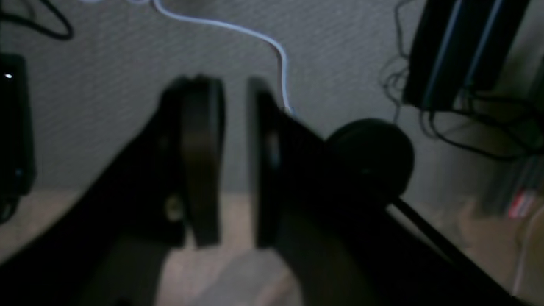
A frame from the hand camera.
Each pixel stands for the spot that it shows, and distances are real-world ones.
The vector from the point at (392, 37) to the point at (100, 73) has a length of 27.9 centimetres.
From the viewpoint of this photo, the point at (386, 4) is 38.9 centimetres away.
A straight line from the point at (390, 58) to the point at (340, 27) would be 6.8 centimetres long.
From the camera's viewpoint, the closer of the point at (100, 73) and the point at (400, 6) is the point at (100, 73).
